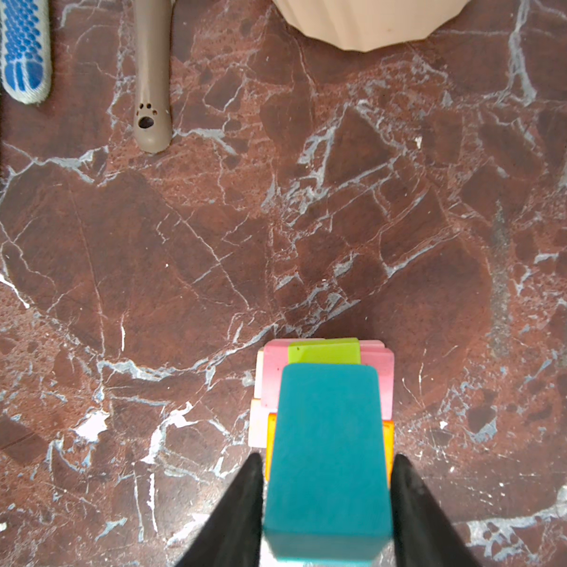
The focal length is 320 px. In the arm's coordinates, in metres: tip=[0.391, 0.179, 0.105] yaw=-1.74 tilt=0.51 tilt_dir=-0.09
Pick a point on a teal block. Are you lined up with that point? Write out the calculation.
Teal block: pixel (327, 499)
Going straight down, the gripper lands at: (320, 468)
Gap right in the image: about 0.003 m
Gap up in the image: about 0.001 m
Image right, in the arm's axes = (cos(yaw), sin(yaw)) = (cos(-1.74), sin(-1.74)) = (-0.168, -0.986)
Image up, in the arm's axes = (-sin(yaw), cos(yaw)) = (0.986, -0.168)
Move = gap right * image right + gap up * image up = 0.003 * (-0.168, -0.986) + 0.001 * (0.986, -0.168) = (0.000, -0.003) m
Goal = tip + move = (0.391, 0.179) + (0.000, -0.003) = (0.391, 0.176) m
Distance to move = sqrt(0.000^2 + (-0.003)^2) = 0.003 m
Lined up (within 0.02 m)? 0.003 < 0.02, so yes
